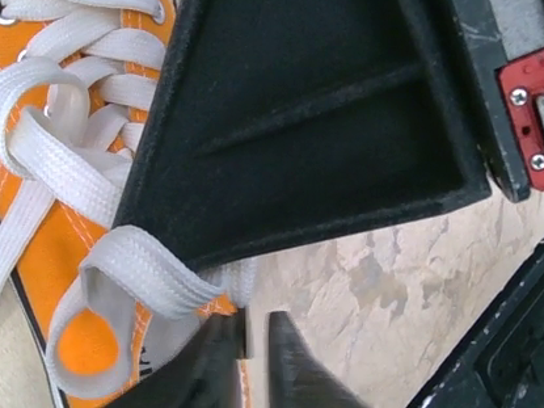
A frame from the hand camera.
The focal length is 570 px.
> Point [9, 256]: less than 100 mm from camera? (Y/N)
N
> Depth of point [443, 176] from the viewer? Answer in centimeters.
9.6 cm
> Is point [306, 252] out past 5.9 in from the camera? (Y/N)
Y
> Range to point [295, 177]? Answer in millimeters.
106 mm
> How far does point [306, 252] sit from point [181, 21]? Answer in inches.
7.8 in
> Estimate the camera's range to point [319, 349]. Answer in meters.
0.293 m
